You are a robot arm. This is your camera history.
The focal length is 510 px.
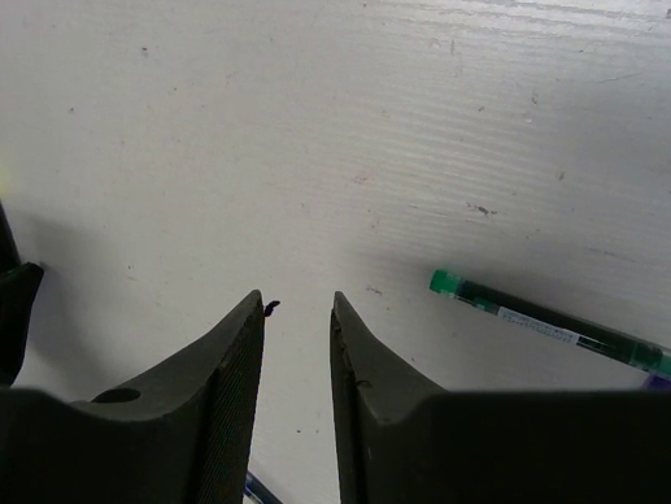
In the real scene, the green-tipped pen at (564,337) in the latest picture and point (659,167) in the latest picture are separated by 7 cm, point to point.
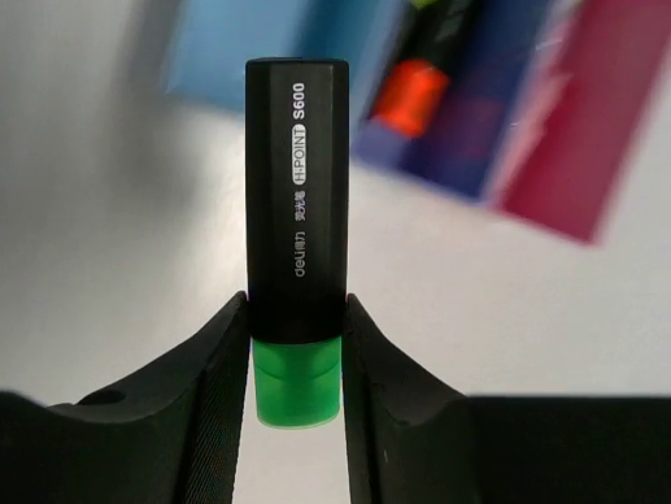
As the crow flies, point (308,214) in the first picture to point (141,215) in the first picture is 11 cm.
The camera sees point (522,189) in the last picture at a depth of 32 cm.
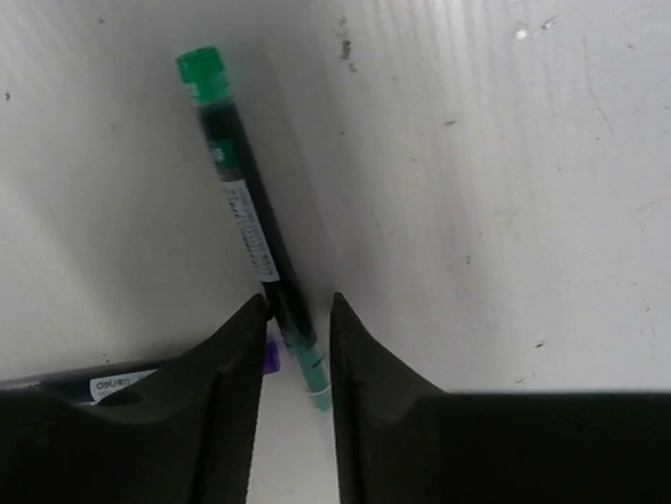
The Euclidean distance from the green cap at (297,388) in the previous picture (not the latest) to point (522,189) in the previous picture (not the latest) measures 24 cm.
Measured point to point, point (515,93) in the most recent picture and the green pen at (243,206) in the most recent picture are 7 cm apart.
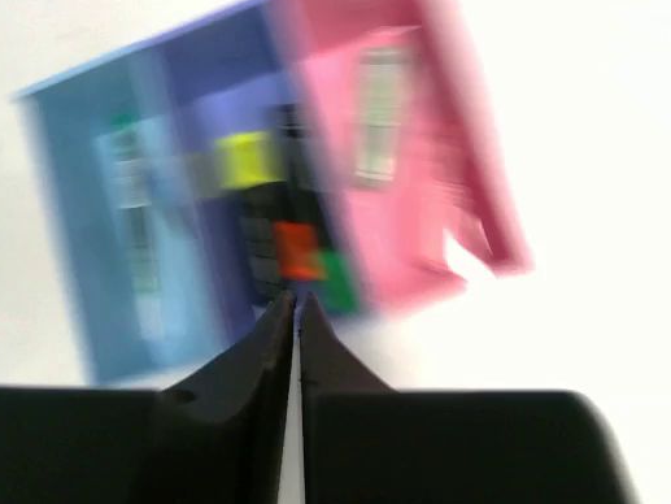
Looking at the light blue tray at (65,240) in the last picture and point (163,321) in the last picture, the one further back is point (163,321) in the last picture.
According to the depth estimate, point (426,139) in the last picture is 30 cm from the camera.
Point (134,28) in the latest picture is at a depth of 34 cm.
